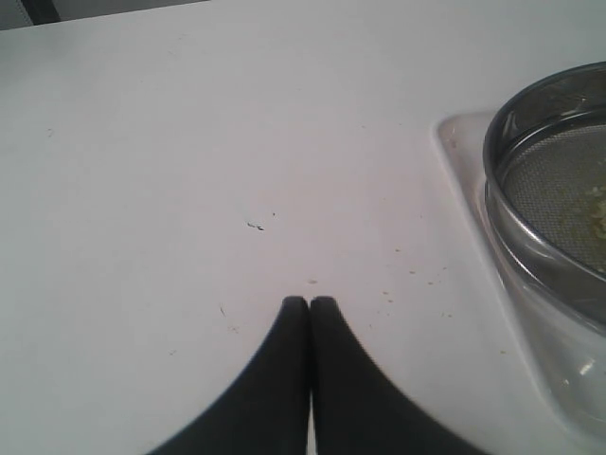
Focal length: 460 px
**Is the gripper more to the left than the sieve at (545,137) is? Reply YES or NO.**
YES

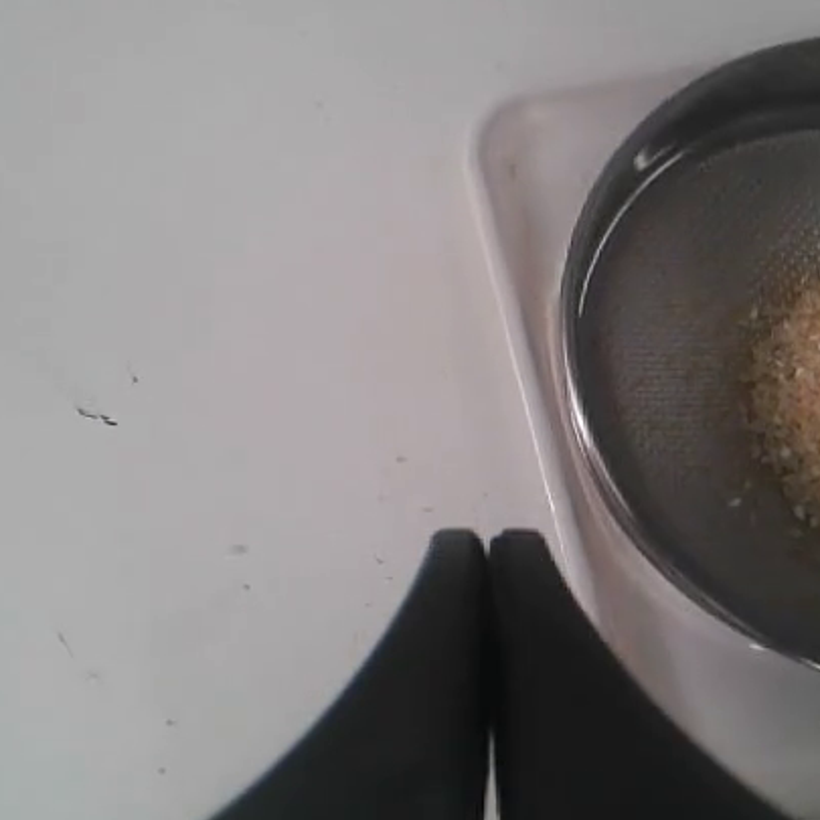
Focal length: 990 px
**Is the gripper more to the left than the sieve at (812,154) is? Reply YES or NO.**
YES

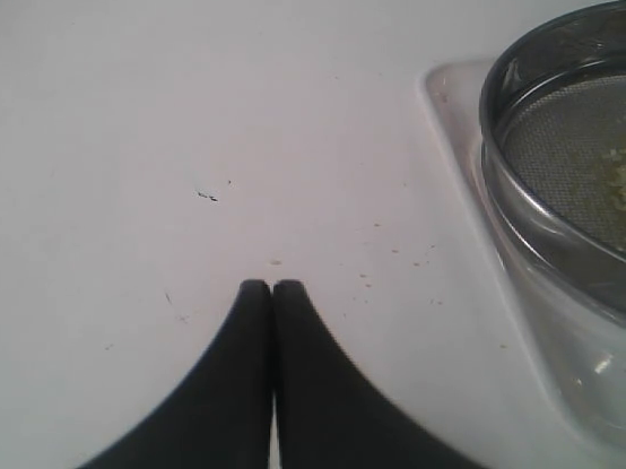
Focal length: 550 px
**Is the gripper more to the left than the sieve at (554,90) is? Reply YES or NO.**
YES

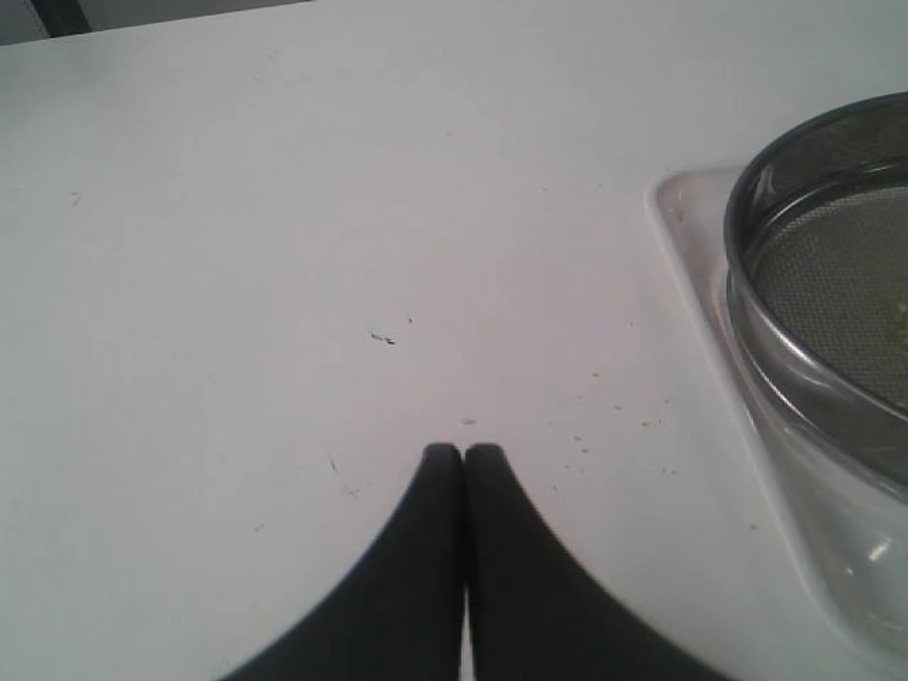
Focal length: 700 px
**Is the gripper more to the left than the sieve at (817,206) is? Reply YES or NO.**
YES

